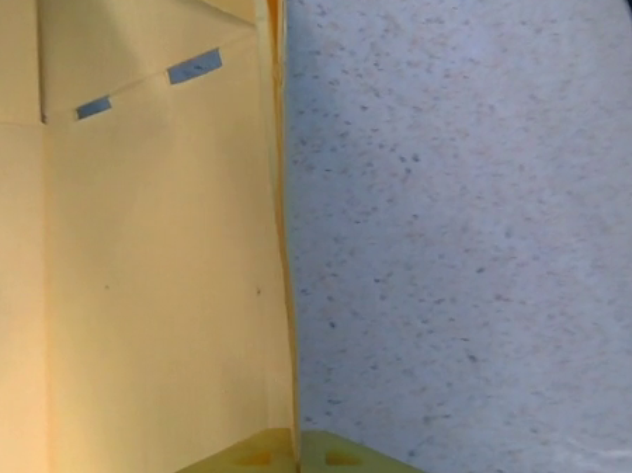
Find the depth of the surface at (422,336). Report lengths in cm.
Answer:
27.2
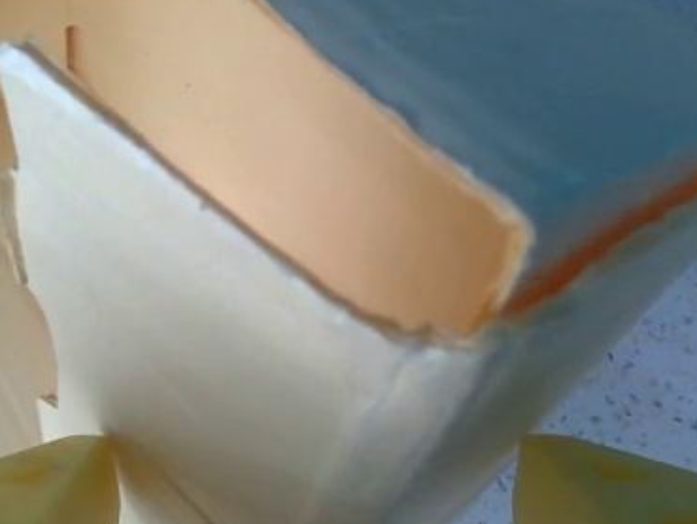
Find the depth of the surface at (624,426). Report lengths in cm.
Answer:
22.3
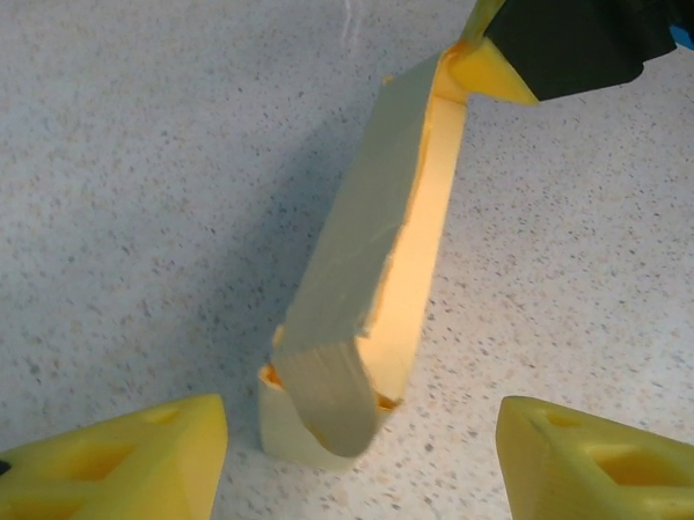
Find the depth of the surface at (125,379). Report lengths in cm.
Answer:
21.9
